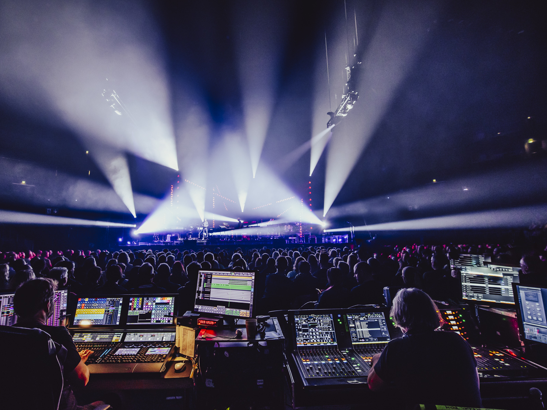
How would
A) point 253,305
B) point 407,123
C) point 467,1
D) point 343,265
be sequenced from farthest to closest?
point 407,123, point 467,1, point 343,265, point 253,305

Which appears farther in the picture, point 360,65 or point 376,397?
point 360,65

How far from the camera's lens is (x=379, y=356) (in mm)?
1771

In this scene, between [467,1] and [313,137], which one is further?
[313,137]

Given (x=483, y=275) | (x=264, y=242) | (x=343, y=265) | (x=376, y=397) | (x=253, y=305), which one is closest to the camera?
(x=376, y=397)

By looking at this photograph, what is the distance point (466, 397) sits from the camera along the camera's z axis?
1.52m

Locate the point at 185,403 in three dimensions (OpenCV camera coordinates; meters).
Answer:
(-0.78, 1.73, 2.17)

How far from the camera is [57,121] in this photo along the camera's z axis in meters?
9.08

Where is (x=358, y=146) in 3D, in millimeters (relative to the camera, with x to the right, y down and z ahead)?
(4631, -3272, 14623)

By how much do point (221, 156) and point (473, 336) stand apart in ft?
55.9

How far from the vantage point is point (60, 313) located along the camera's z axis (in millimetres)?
2312

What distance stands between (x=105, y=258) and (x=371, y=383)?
8.61 metres

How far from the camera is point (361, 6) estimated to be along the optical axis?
6692 mm

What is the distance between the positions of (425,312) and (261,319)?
4.79ft

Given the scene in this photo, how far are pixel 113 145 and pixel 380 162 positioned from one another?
1519 cm

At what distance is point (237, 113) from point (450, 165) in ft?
41.4

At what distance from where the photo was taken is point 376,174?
55.7ft

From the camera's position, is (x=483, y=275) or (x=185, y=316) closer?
(x=185, y=316)

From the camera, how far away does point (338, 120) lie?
9645mm

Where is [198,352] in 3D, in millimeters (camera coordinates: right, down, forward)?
(-612, 1182, 1996)

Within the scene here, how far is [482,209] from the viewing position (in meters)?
14.8

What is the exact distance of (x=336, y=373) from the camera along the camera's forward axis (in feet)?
6.54

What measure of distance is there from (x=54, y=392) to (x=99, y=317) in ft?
4.50
